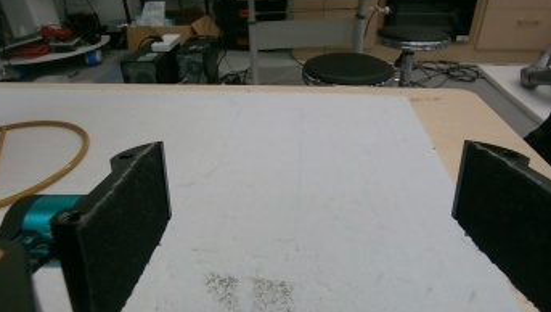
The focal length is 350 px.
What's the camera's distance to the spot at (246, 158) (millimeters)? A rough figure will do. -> 317
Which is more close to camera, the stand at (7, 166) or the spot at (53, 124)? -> stand at (7, 166)
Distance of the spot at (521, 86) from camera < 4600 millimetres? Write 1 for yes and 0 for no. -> 1
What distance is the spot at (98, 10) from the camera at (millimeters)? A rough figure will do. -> 2999
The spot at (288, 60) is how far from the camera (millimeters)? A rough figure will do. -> 2646
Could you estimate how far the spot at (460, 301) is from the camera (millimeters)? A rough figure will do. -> 191
